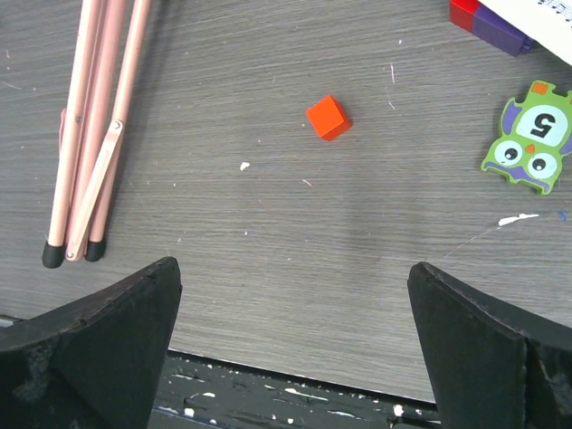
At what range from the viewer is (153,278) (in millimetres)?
125

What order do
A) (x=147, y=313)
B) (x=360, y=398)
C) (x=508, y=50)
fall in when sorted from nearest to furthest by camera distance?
(x=147, y=313) → (x=508, y=50) → (x=360, y=398)

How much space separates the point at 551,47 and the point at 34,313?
590mm

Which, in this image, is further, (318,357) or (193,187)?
(193,187)

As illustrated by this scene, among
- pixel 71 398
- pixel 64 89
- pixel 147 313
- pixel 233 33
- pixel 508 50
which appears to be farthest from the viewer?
pixel 64 89

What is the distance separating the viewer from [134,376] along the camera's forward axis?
0.110 m

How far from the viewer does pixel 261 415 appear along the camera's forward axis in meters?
0.369

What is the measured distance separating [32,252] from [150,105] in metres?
0.252

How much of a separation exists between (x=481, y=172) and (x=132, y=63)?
0.318 metres

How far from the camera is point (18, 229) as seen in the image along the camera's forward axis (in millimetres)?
504

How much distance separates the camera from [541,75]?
0.272 meters

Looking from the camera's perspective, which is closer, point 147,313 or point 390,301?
point 147,313

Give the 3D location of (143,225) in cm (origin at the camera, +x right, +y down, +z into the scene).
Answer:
(-15.1, 1.2, 42.1)

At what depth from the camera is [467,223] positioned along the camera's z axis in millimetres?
294

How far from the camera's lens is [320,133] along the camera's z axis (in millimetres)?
316

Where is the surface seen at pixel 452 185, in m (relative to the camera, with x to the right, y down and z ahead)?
(0.129, -0.023, 0.298)

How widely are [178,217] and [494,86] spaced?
1.002 ft

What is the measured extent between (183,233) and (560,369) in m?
0.371

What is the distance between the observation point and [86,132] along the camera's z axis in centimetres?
37.4

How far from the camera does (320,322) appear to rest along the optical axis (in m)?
0.344

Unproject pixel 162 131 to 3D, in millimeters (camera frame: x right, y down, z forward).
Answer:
(-127, -85, 408)

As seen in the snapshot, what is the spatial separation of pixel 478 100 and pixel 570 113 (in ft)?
0.201

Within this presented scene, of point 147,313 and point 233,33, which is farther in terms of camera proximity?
point 233,33
